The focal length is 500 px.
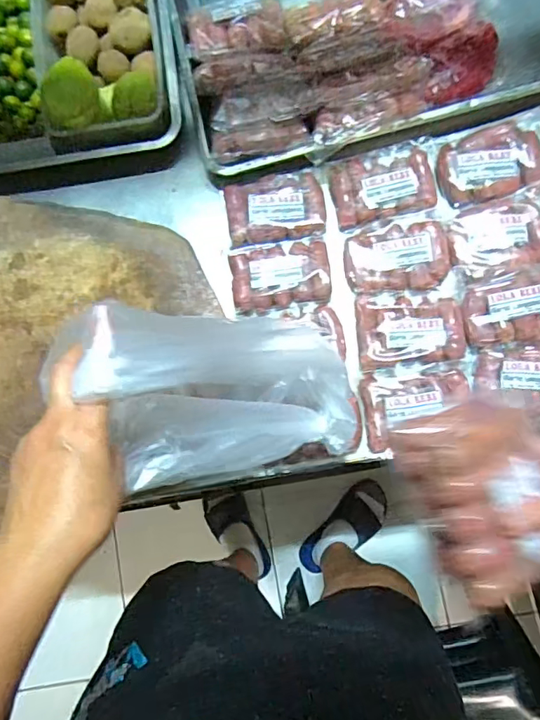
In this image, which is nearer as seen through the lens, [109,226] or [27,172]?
[109,226]

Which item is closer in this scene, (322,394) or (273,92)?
(322,394)

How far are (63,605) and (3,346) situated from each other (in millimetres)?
601

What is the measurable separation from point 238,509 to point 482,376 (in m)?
0.777

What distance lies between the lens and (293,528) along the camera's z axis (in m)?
1.245

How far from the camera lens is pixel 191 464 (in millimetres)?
420

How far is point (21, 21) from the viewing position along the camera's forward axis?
2.181 ft

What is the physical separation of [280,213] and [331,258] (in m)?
0.092

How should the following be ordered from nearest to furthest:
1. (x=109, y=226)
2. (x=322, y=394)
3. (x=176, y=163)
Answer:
(x=322, y=394) → (x=109, y=226) → (x=176, y=163)

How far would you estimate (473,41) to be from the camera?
64.5 centimetres

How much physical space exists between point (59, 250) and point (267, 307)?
262 mm

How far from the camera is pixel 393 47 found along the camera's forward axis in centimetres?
61.6

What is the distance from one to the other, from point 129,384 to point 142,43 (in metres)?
0.560

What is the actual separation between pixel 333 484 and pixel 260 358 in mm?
837

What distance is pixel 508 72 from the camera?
0.668 metres

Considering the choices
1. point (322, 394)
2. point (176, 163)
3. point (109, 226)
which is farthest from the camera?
point (176, 163)

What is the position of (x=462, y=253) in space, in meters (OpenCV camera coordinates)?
(0.246, -0.136, 0.638)

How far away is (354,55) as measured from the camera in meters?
0.619

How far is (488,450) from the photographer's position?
0.359 m

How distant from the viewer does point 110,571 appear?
1241 mm

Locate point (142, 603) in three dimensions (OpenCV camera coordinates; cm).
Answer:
(-15.9, 30.4, 62.6)

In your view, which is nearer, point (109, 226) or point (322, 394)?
point (322, 394)

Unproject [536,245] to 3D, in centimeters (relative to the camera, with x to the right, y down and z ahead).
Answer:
(33.2, -14.2, 62.2)
